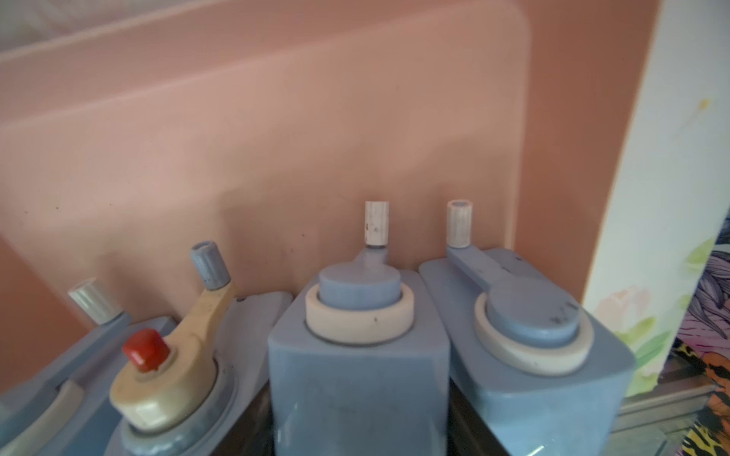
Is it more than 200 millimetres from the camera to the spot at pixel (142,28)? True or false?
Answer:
False
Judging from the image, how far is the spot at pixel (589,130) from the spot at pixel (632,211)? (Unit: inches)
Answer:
3.6 inches
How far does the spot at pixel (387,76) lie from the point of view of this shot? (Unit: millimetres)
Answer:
104 millimetres
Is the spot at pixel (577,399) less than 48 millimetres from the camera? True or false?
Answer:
False
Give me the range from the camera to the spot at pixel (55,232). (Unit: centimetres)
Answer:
12.4 centimetres
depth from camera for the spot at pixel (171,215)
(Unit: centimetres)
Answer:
12.4 centimetres
